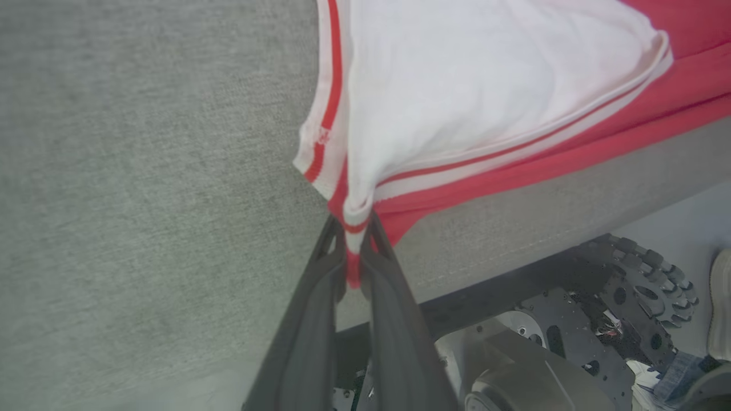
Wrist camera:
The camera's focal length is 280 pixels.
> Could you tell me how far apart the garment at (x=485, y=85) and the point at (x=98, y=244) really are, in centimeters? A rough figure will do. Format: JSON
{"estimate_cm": 18}
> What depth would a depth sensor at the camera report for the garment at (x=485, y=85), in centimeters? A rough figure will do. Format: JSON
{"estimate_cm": 13}
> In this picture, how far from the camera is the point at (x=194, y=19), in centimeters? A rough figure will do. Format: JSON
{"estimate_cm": 11}
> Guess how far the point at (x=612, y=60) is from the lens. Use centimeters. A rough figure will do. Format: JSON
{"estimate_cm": 14}
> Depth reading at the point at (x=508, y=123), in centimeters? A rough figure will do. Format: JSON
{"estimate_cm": 14}
